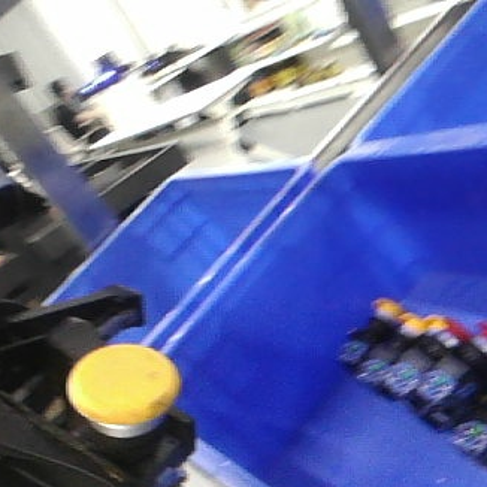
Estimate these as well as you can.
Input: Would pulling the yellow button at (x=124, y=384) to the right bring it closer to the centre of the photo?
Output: yes
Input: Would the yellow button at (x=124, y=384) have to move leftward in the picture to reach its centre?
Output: no
